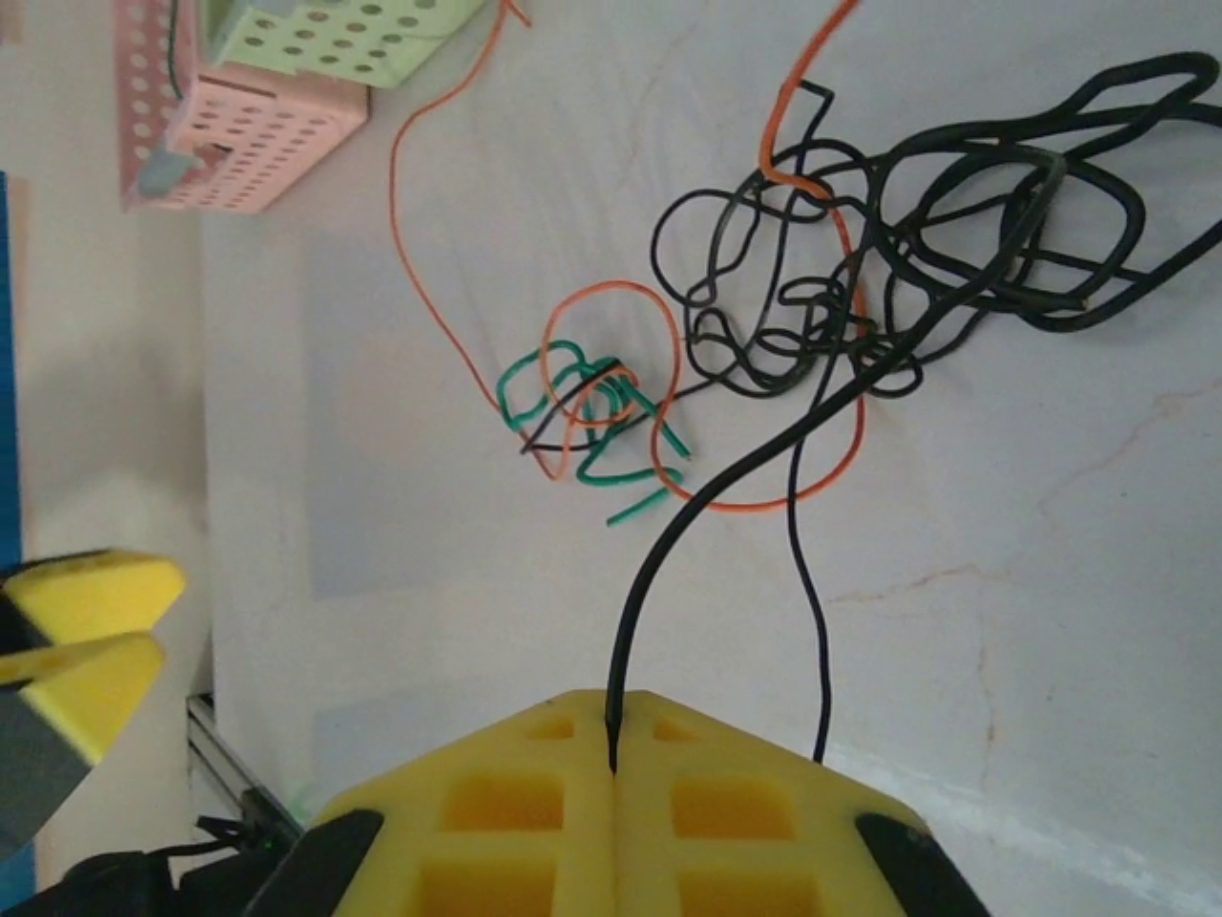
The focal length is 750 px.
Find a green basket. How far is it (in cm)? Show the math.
Pixel: (367, 42)
Endpoints: (209, 43), (443, 43)
Apparent size = 443 − 209 = 234 px
Actual size ≈ 9.3 cm
Distance = focal length × actual size / apparent size = 750 × 9.3 / 234 = 29.8 cm
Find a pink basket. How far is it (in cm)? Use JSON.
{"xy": [226, 148], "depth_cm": 38.6}
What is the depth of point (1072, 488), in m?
0.146
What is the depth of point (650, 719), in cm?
8.2
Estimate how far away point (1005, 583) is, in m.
0.156
